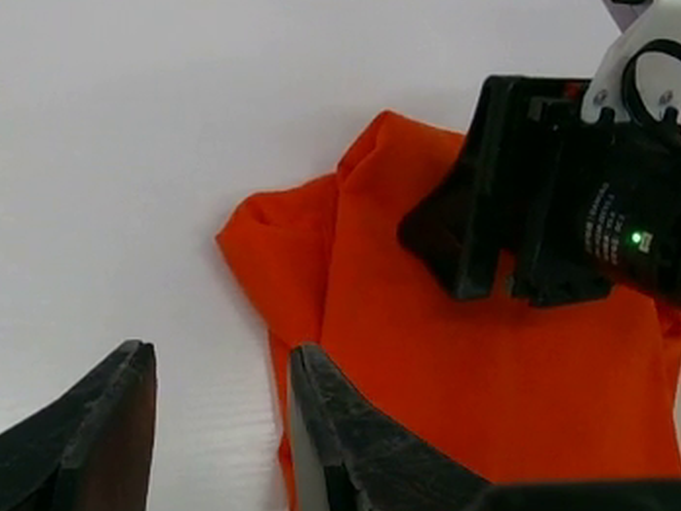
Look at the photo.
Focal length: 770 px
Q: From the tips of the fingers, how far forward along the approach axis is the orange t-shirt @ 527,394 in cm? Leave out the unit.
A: 11.4
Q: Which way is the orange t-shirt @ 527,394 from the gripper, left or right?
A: right
